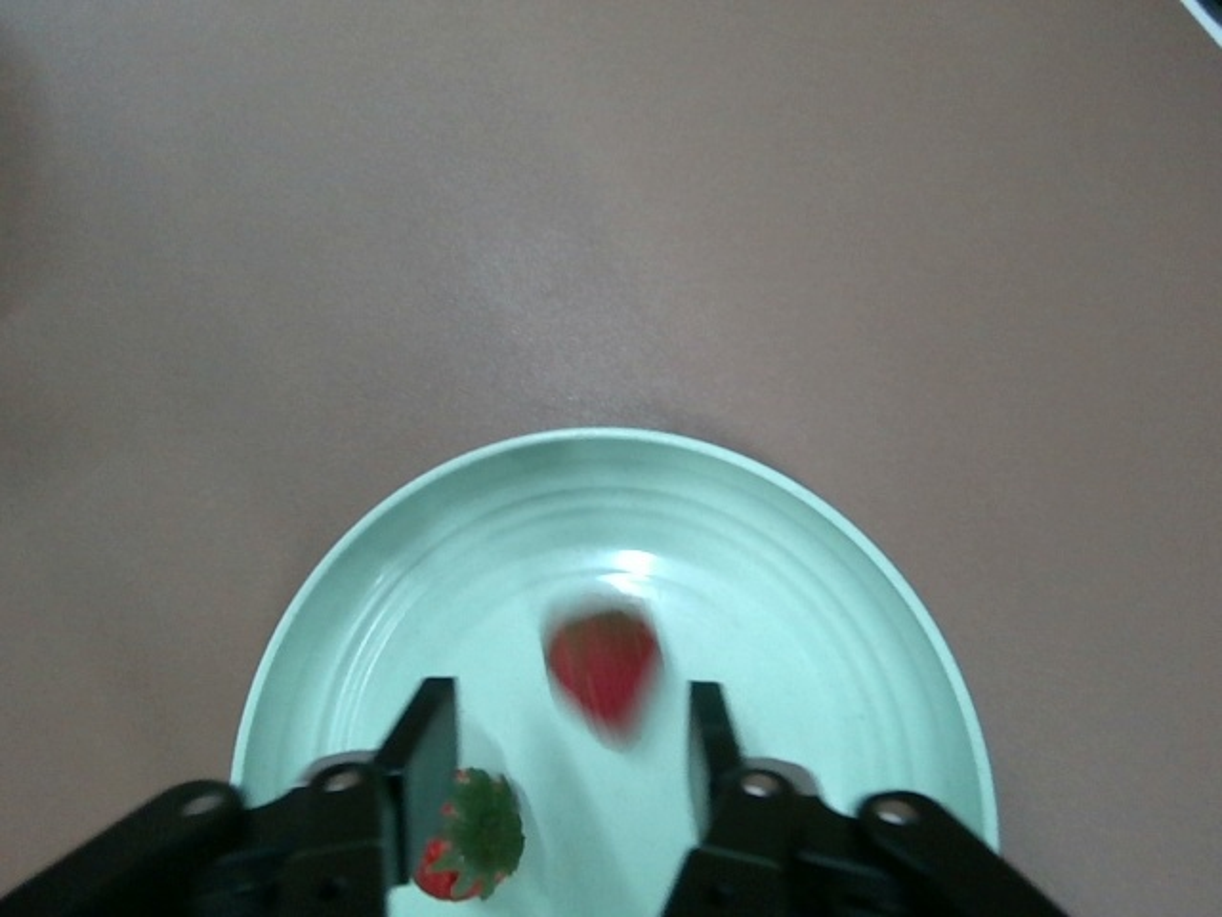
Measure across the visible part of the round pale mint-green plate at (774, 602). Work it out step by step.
Real span ≈ 18.9 cm
Opposite edges: (235, 750), (921, 606)
Apparent span = √((921 - 235)² + (750 - 606)²) = 701 px
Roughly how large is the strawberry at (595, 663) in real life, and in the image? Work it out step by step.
Real span ≈ 3.2 cm
Opposite edges: (546, 645), (650, 684)
Apparent span = √((650 - 546)² + (684 - 645)²) = 111 px
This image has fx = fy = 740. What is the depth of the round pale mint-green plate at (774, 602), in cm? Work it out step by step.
Depth = focal length × real span / apparent span = 740 × 18.9 / 701 = 20.0 cm
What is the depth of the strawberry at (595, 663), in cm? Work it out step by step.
Depth = focal length × real span / apparent span = 740 × 3.2 / 111 = 21.3 cm
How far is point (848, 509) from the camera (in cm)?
22.0
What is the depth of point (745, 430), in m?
0.227
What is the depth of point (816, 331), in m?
0.230
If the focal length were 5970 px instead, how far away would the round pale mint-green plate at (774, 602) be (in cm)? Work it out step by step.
Depth = focal length × real span / apparent span = 5970 × 18.9 / 701 = 161.0 cm
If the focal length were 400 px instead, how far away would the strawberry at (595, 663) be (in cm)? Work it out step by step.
Depth = focal length × real span / apparent span = 400 × 3.2 / 111 = 11.5 cm
